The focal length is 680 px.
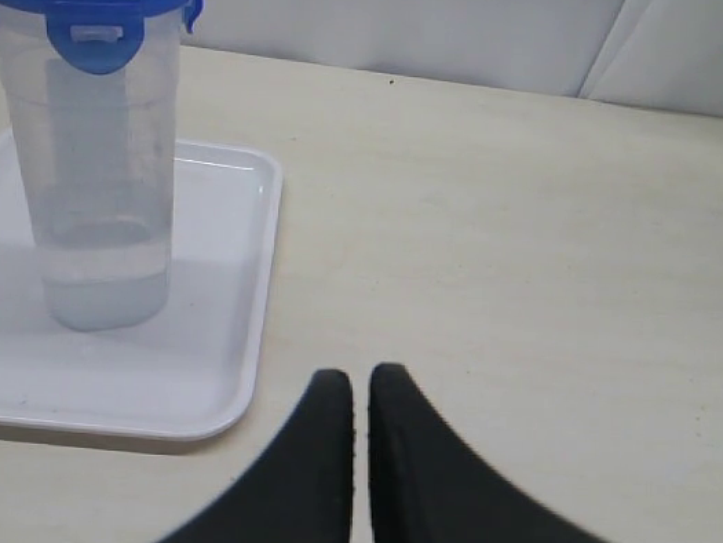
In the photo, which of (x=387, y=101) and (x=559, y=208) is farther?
(x=387, y=101)

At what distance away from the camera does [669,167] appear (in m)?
0.608

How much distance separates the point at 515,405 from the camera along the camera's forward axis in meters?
0.352

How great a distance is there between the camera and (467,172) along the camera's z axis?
0.541m

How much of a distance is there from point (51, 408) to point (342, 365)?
139 mm

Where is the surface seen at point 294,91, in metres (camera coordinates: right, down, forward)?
(-0.061, -0.163, 0.610)

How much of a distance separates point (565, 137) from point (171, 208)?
1.364 ft

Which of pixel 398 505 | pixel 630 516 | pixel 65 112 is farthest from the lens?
pixel 630 516

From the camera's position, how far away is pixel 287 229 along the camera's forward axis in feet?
1.444

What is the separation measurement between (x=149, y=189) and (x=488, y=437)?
0.650ft

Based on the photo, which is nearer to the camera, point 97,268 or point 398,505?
point 398,505

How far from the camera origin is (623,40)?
64.4cm

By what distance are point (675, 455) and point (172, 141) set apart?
0.286 m

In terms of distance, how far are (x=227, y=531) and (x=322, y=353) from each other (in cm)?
29.2

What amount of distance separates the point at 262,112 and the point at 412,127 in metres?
0.130

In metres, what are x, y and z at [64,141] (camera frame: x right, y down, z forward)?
(-0.120, -0.052, 0.269)

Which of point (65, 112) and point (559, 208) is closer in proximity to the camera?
point (65, 112)

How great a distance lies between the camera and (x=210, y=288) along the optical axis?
381 mm

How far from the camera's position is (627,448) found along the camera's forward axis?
0.344m

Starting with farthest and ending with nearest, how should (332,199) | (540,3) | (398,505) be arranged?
(540,3) → (332,199) → (398,505)

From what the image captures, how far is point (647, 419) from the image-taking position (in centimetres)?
36.2

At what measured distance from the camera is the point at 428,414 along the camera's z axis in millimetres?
97

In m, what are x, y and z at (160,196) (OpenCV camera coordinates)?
(-0.094, -0.035, 0.314)
